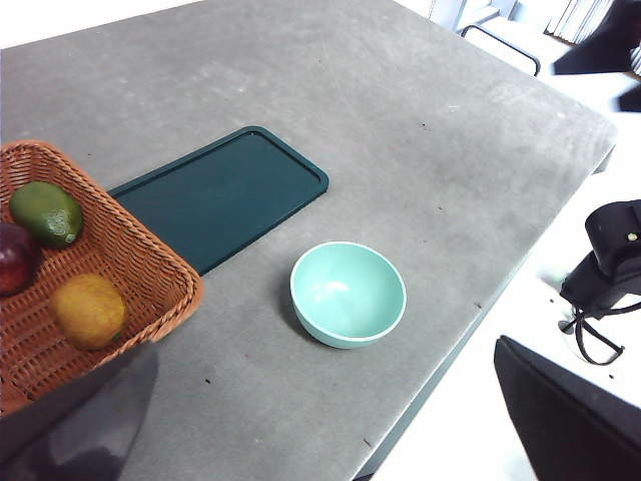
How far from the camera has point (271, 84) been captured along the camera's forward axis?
0.772m

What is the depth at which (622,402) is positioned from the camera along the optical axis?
87 millimetres

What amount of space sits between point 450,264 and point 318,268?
18.8 cm

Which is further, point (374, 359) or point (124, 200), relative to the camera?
point (124, 200)

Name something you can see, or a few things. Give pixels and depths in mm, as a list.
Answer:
- brownish-orange fruit [88, 310]: 394 mm
- green fruit [46, 212]: 445 mm
- tray [223, 193]: 584 mm

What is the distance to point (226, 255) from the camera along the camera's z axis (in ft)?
1.718

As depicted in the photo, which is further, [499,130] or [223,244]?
[499,130]

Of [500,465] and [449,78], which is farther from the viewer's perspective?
[449,78]

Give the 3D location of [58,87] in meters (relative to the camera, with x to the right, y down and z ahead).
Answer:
(-0.392, -0.223, 0.665)

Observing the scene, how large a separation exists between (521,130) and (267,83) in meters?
0.457

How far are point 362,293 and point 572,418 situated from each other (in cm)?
42.0

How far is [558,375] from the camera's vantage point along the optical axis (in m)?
0.098

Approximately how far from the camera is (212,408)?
0.414 meters

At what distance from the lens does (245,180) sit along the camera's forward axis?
1.988 feet

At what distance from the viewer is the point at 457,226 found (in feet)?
2.064

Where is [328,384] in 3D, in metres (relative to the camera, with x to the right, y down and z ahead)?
(0.000, 0.141, 0.449)

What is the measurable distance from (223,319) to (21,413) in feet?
1.293

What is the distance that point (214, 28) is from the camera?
85.6 cm
